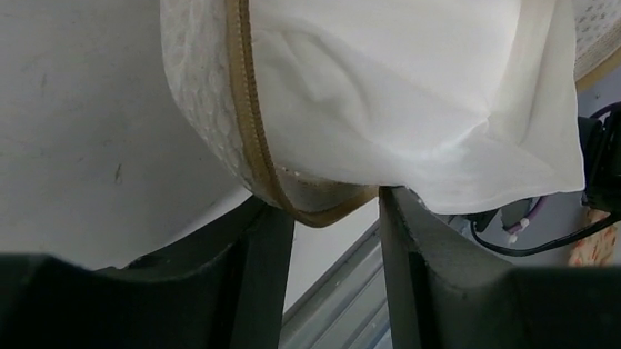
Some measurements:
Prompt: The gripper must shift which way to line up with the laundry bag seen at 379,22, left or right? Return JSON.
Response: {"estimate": "right"}

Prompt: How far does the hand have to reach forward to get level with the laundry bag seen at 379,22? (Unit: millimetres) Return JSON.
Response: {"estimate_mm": 30}

